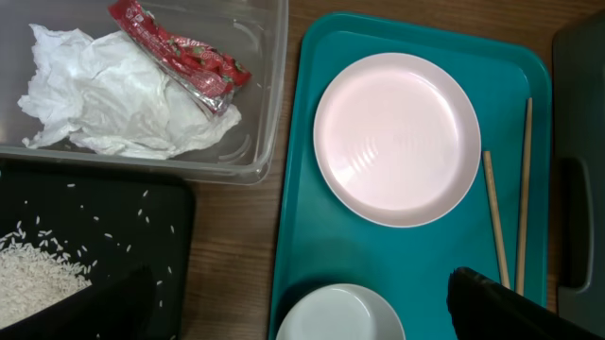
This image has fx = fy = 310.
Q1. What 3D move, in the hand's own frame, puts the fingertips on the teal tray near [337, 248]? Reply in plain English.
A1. The fingertips will meet the teal tray near [337, 248] after a gripper-frame move of 1.4 in to the right, 5.7 in down and 7.3 in forward.

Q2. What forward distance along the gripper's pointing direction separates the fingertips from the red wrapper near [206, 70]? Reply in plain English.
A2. 9.0 in or so.

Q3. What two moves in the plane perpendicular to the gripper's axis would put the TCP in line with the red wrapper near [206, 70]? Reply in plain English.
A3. 3.5 in to the left and 1.2 in up in the gripper's frame.

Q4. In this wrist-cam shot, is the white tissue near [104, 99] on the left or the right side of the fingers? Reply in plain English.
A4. The white tissue near [104, 99]? left.

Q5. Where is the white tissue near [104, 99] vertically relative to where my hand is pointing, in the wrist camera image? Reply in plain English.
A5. 0.3 in up in the wrist view.

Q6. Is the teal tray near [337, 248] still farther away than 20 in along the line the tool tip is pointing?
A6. no

